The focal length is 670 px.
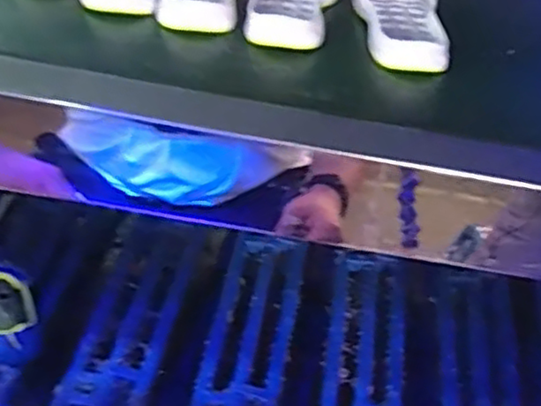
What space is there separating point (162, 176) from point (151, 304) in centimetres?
16.3

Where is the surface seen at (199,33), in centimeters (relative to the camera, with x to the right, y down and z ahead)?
(-5.5, -13.4, 57.1)

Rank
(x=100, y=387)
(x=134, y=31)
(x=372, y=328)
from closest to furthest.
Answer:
(x=134, y=31), (x=100, y=387), (x=372, y=328)

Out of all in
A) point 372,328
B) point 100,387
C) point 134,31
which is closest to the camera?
point 134,31

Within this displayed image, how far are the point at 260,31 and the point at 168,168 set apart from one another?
0.345 m

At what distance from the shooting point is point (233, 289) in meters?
0.853

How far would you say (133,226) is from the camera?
0.949 metres

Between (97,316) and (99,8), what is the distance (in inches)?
15.06

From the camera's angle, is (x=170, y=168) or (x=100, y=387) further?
(x=170, y=168)

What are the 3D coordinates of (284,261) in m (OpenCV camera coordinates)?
(0.021, 0.084, 0.919)

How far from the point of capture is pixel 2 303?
73.7 cm

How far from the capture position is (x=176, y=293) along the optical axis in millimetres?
854

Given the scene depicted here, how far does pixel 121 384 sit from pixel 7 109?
411 mm

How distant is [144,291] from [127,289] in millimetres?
23

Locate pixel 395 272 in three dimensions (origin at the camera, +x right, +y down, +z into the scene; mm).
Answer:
(178, 100, 921)

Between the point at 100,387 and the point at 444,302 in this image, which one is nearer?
the point at 100,387

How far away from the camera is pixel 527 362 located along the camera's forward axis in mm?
825

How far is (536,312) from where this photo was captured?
88.7 cm

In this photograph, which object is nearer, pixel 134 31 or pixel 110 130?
pixel 134 31

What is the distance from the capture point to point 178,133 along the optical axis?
872 millimetres

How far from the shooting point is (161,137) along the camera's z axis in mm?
872

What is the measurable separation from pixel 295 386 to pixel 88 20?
0.438m

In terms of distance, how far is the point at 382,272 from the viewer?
920mm
